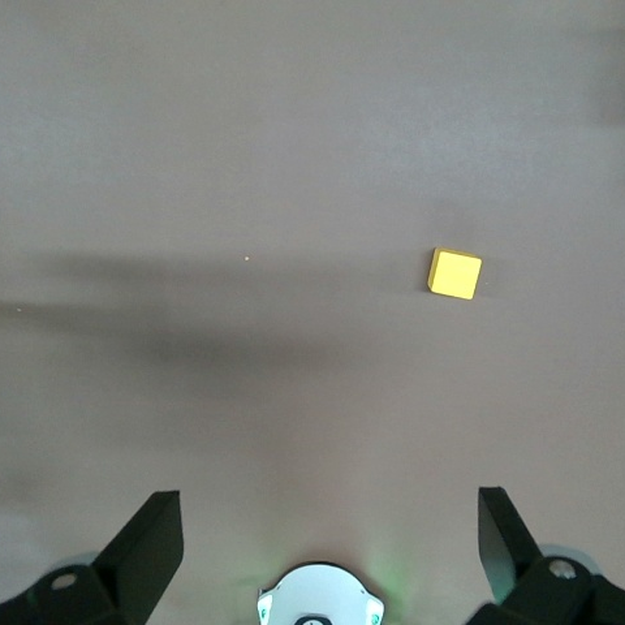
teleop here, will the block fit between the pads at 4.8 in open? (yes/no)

Yes.

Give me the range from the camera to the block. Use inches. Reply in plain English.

Approximately 23.2 in.

